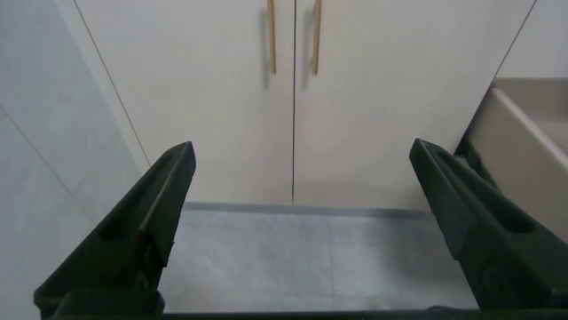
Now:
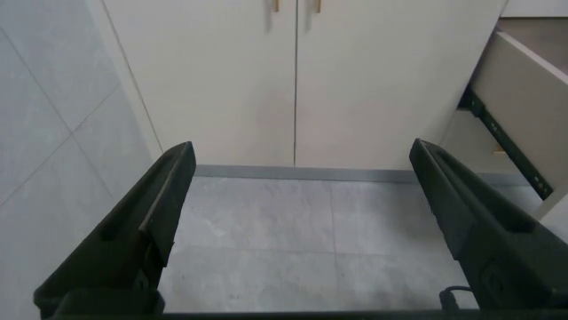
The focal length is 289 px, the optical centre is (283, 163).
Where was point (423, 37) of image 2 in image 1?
[420, 94]
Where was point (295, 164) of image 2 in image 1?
[293, 203]
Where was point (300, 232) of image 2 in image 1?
[298, 272]
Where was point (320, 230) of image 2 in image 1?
[319, 270]
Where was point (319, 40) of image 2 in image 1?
[316, 96]
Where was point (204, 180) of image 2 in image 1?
[203, 214]
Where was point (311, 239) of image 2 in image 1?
[310, 280]
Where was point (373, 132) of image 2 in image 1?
[370, 176]
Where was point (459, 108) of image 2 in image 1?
[456, 155]
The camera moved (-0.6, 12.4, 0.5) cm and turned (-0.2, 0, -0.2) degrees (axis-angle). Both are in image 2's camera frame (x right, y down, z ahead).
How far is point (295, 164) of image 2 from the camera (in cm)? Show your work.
In image 1: (293, 203)
Lens distortion: small
Without the rotation = (293, 203) rotated by (0.2, 0, 0.2) degrees = (293, 202)
Parallax in y = 202 − 164 = 38 px
Pixels from centre = 202 − 163 = 39 px
Depth = (focal length × move down − pixels from centre × move ahead) / parallax = (289 × 12.4 − 39 × 0.5) / 38 = (3583.6 − 19.5) / 38 = 3564.1 / 38 = 93.8 cm
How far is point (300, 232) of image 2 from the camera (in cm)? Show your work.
In image 1: (298, 272)
Lens distortion: small
Without the rotation = (298, 272) rotated by (0.2, 0, 0.2) degrees = (298, 271)
Parallax in y = 271 − 232 = 39 px
Pixels from centre = 271 − 163 = 108 px
Depth = (focal length × move down − pixels from centre × move ahead) / parallax = (289 × 12.4 − 108 × 0.5) / 39 = (3583.6 − 54) / 39 = 3529.6 / 39 = 90.5 cm
